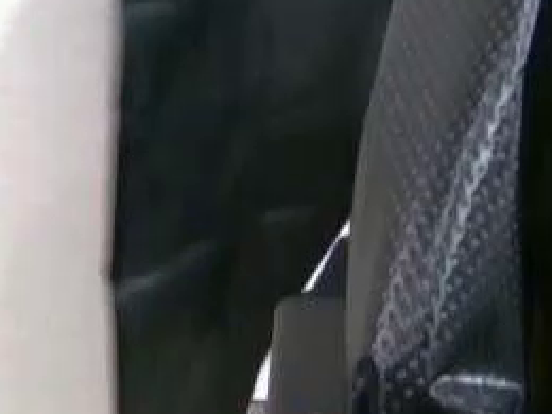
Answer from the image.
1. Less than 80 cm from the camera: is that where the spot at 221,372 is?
Yes.
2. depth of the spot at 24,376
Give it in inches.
Somewhere near 15.6 in.
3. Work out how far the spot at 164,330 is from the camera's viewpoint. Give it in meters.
About 0.356 m.
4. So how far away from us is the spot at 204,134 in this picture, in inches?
About 13.6 in from the camera.
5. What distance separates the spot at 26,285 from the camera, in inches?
15.2 in from the camera.
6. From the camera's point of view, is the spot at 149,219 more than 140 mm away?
Yes.
